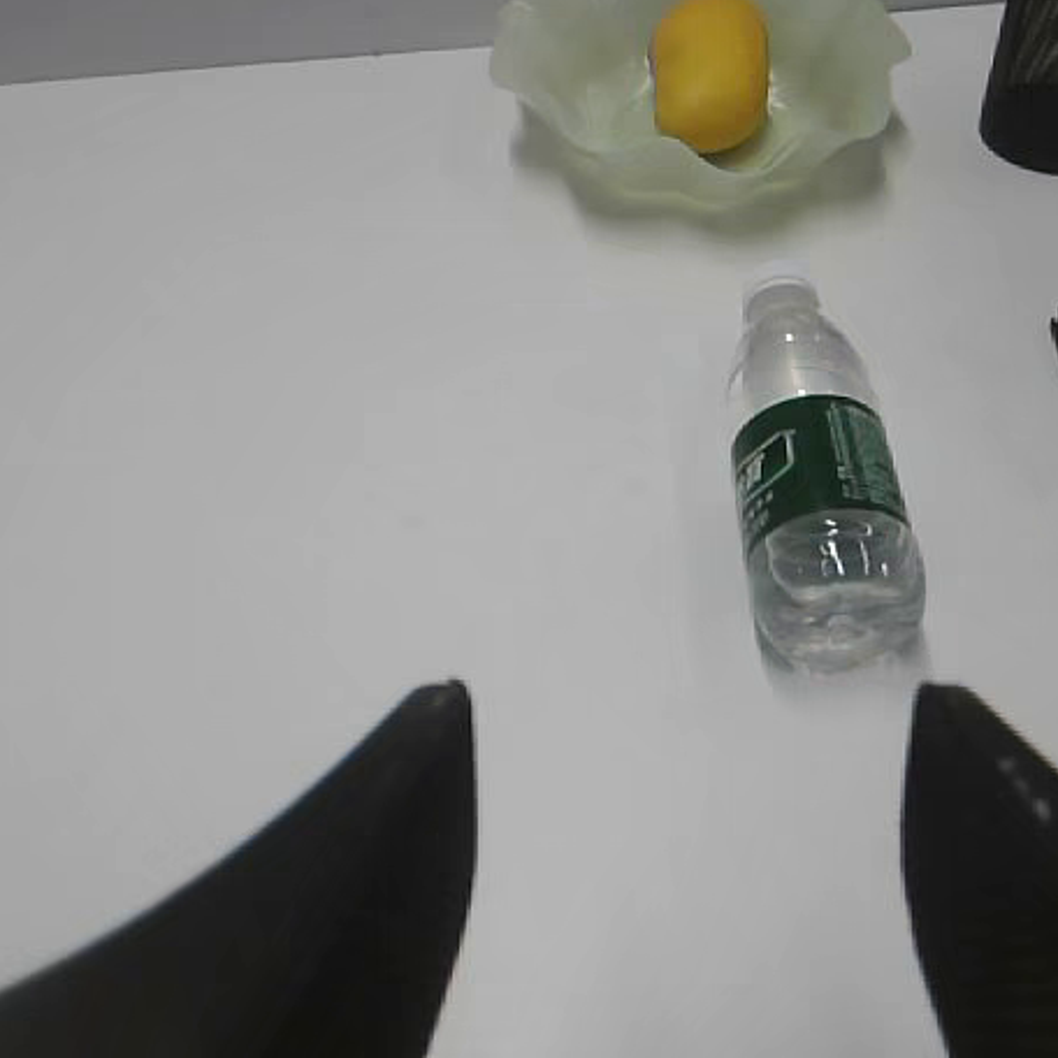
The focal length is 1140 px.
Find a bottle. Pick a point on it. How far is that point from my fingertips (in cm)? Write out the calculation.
Where the fingertips would meet: pixel (687, 797), depth ≈ 12.0 cm
Bottle: pixel (824, 523), depth ≈ 37.9 cm
Ahead = object depth − fingertip depth = 37.9 − 12.0 = 25.9 cm
Right of the fingertips ≈ 5.2 cm
Down from the fingertips ≈ -1.4 cm
Total distance = √(ahead² + right² + down²) = √(25.9² + 5.2² + (-1.4)²) = 26.5 cm
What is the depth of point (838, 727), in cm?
39.0
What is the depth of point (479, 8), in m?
0.671
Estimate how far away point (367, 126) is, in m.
0.630
